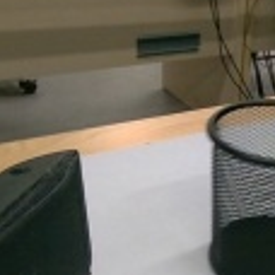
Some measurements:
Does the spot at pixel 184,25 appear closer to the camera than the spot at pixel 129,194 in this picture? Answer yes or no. No
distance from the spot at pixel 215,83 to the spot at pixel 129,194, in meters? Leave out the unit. 1.53
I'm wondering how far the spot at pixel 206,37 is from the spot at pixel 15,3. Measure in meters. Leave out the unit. 0.57
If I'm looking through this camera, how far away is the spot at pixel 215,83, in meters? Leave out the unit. 1.91
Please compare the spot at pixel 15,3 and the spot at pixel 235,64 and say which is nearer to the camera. spot at pixel 15,3
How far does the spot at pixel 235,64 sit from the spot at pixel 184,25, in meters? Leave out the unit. 0.24
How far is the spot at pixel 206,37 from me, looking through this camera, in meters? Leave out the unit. 1.68
